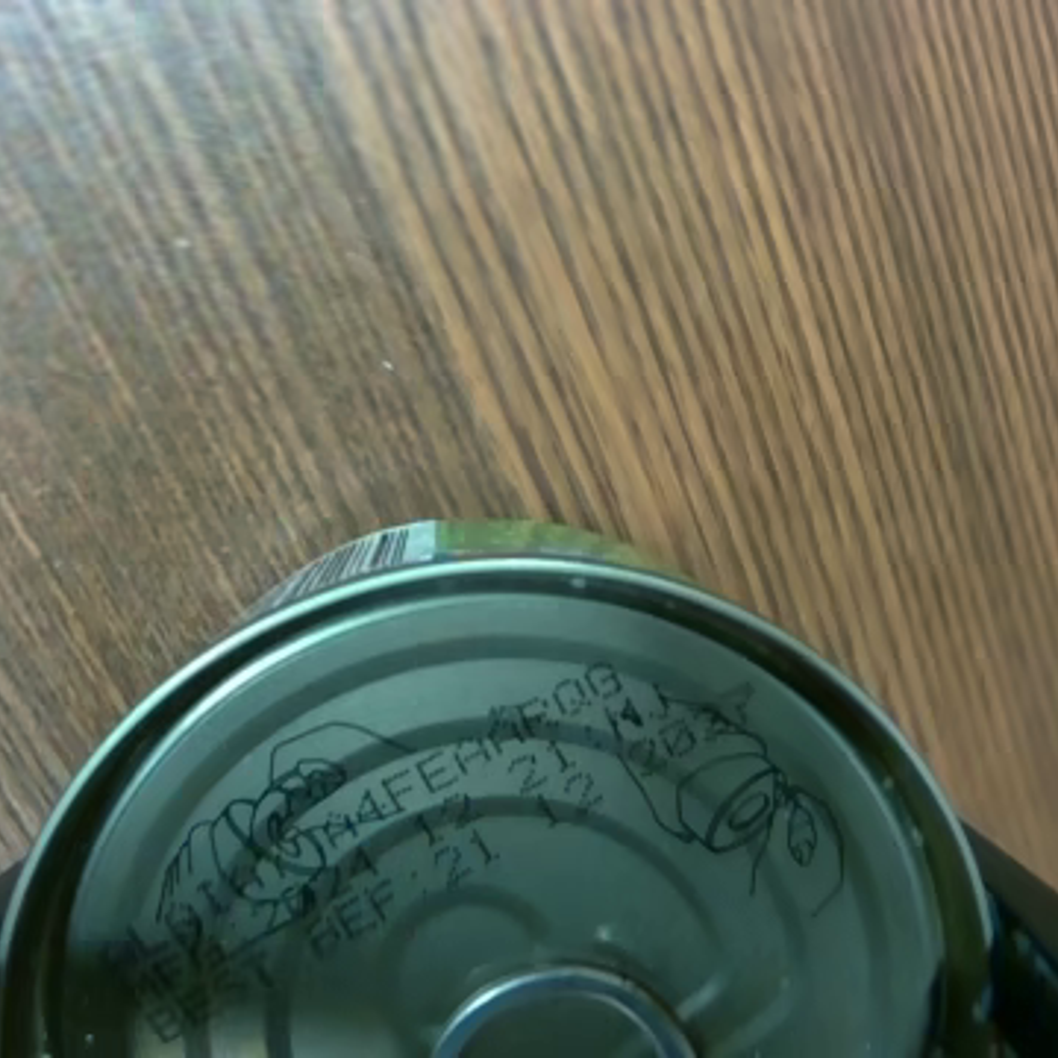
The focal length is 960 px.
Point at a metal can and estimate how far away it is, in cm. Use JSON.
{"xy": [506, 812], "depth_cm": 7.5}
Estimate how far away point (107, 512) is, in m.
0.09
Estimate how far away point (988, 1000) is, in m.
0.07
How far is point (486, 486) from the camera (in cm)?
10.3
